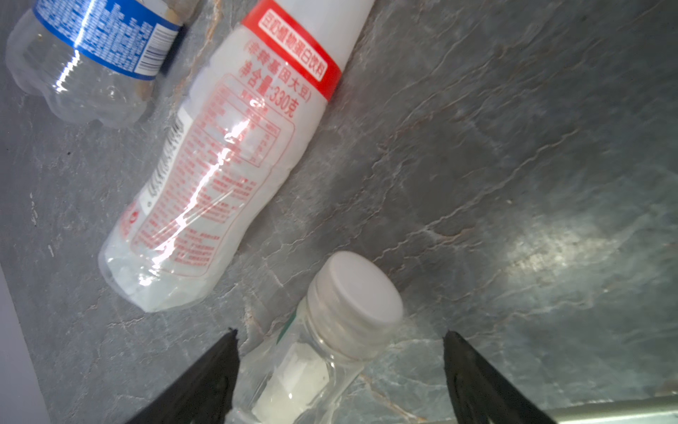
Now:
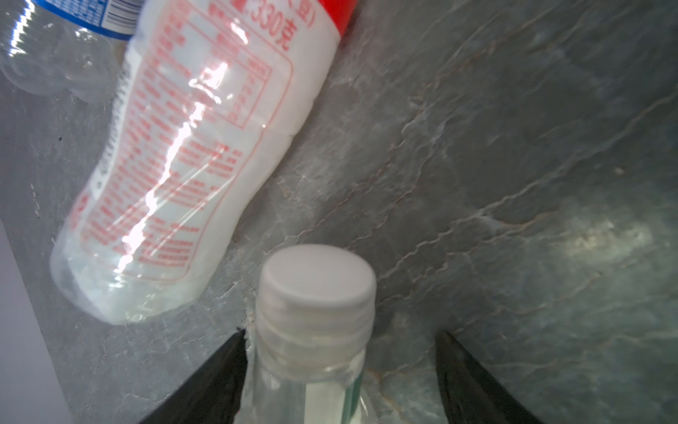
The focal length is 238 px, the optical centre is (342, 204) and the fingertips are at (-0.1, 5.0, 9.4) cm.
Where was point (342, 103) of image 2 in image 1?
[329, 144]
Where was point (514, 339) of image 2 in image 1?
[450, 319]
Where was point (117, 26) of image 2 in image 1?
[145, 70]
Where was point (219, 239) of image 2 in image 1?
[232, 245]
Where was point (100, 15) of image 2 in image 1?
[134, 64]
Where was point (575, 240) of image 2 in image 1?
[485, 247]
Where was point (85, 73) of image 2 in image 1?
[112, 105]
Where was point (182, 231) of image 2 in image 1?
[208, 239]
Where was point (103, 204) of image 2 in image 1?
[152, 218]
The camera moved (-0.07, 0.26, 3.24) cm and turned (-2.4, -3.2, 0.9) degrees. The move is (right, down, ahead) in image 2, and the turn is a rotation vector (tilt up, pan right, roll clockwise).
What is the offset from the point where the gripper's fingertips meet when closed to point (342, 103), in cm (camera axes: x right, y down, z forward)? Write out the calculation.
Match in image 1: (329, 144)
Lens distortion: small
Corrected for the turn = (329, 144) rotated by (2.4, 3.2, -0.9) degrees = (341, 133)
Parallax in y = 133 - 103 = 30 px
Pixels from centre = 133 - 204 = -71 px
Depth = (focal length * move down - pixels from centre * move ahead) / parallax = (238 * 0.26 - (-71) * 3.24) / 30 = (61.88 - (-230.04)) / 30 = 291.92 / 30 = 9.7 cm
Right of the camera ≈ 0.0 cm
Down from the camera ≈ -3.8 cm
Offset = (right, down, depth) - fingertips = (0.0, -3.8, 9.7) - (-0.1, 5.0, 9.4) = (0.1, -8.8, 0.3) cm
Between the fingers? no
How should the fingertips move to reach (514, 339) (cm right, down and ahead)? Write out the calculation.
Match in image 1: (450, 319)
Lens distortion: small
Corrected for the turn = (450, 319) rotated by (2.4, 3.2, -0.9) degrees = (466, 308)
Parallax in x = 466 - 514 = -48 px
Pixels from centre = 466 - 342 = 124 px
Depth = (focal length * move right - pixels from centre * move ahead) / parallax = (238 * (-0.07) - 124 * 3.24) / (-48) = (-16.66 - 401.76) / (-48) = -418.42 / (-48) = 8.7 cm
Right of the camera ≈ 6.3 cm
Down from the camera ≈ 4.7 cm
Offset = (right, down, depth) - fingertips = (6.3, 4.7, 8.7) - (-0.1, 5.0, 9.4) = (6.4, -0.3, -0.7) cm
Between the fingers? no
